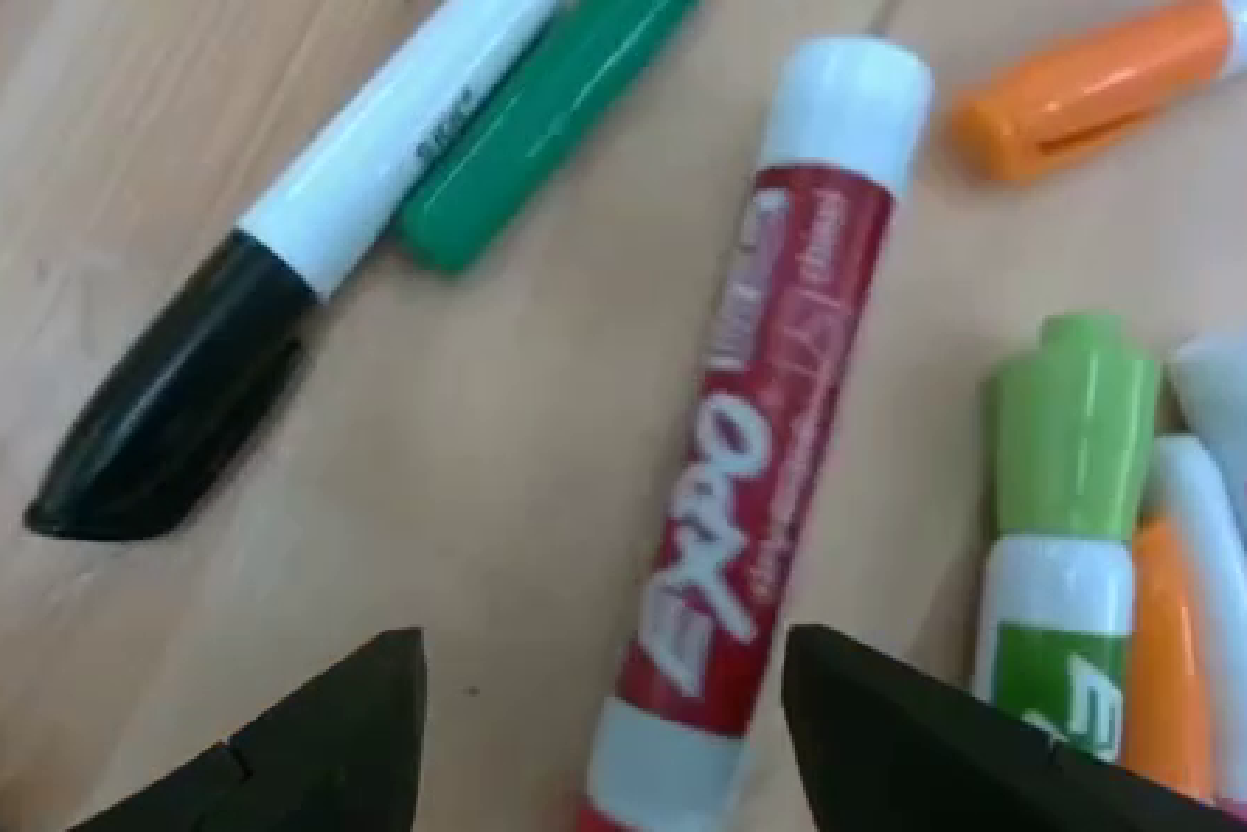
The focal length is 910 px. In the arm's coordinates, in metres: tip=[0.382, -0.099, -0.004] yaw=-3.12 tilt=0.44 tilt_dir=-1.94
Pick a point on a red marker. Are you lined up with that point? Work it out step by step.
Red marker: pixel (709, 647)
Where the gripper would land: (615, 673)
Error right in the image ≈ 0.008 m
Error up in the image ≈ 0.004 m
Image right, in the arm's axes = (cos(yaw), sin(yaw)) = (cos(-3.12), sin(-3.12)) = (-1.000, -0.022)
Image up, in the arm's axes = (-sin(yaw), cos(yaw)) = (0.022, -1.000)
Move = error right · image right + error up · image up = 0.008 · (-1.000, -0.022) + 0.004 · (0.022, -1.000) = (-0.008, -0.004) m
New position = tip + move = (0.382, -0.099) + (-0.008, -0.004) = (0.374, -0.103) m
Distance to move = √((-0.008)² + (-0.004)²) = 0.009 m
Lined up (within 0.02 m)? 0.009 < 0.02, so yes
